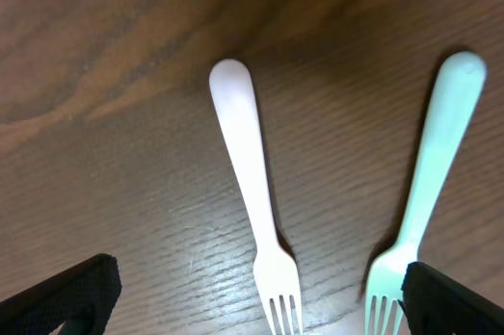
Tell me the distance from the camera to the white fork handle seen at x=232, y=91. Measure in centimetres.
Roughly 16.7 centimetres from the viewpoint.
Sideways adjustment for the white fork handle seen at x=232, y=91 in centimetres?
Something like 1.4 centimetres to the left.
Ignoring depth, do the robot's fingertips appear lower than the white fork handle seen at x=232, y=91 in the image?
Yes.
